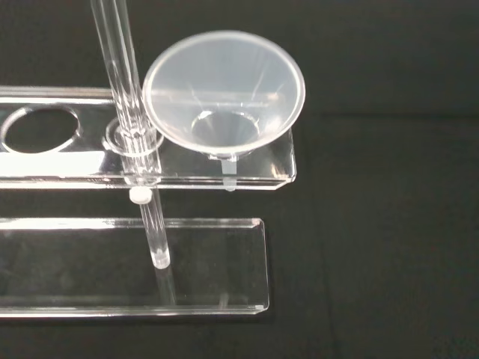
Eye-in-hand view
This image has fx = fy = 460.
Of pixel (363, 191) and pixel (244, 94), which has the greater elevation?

Pixel (244, 94) is higher.

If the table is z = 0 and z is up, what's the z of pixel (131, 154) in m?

It's 0.185 m up.

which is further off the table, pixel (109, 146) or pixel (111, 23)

It's pixel (111, 23).

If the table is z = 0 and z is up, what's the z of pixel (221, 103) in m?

It's 0.196 m up.

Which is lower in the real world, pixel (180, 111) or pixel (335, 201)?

Pixel (335, 201) is lower.

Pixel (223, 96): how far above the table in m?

It's 0.199 m up.

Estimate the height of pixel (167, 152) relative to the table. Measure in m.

It's 0.185 m up.

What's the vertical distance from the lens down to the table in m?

The camera is at 0.398 m.

